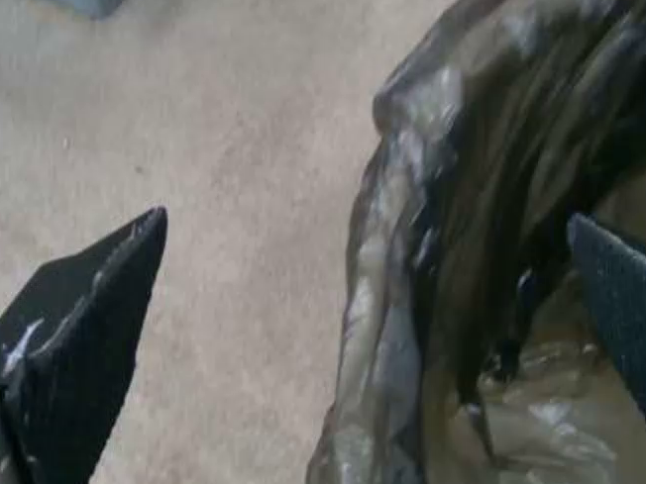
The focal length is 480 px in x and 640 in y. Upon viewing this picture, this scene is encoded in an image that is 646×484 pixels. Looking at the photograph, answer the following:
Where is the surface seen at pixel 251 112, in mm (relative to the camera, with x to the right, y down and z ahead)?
(-69, -93, 466)

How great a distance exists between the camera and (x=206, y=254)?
399mm

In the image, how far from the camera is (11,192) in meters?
0.416

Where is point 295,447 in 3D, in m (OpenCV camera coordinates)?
(-0.019, 0.107, 0.339)

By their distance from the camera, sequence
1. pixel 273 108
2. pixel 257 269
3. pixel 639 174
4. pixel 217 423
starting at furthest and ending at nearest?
pixel 273 108 > pixel 257 269 > pixel 217 423 > pixel 639 174

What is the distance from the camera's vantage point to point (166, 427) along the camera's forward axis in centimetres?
34.0

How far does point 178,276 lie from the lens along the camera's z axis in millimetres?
391

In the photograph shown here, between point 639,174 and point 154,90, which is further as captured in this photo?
point 154,90

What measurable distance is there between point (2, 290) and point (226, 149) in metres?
0.200

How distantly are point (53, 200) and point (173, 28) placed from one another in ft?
0.610

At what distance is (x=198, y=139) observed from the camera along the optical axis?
44.9 centimetres

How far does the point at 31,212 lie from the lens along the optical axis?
40.9cm

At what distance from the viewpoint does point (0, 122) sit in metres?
0.449

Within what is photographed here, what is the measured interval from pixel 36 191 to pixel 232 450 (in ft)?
0.817

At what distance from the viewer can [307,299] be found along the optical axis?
389 millimetres

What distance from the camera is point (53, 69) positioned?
0.480 m

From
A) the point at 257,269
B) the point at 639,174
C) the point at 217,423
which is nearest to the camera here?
the point at 639,174

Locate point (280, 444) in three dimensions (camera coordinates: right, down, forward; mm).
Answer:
(-29, 105, 340)

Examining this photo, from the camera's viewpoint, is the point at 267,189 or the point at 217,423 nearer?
the point at 217,423

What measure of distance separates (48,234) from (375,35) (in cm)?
34.6

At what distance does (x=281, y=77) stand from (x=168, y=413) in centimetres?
26.6

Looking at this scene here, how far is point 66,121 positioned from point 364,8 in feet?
1.036

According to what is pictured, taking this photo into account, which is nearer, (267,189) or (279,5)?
(267,189)
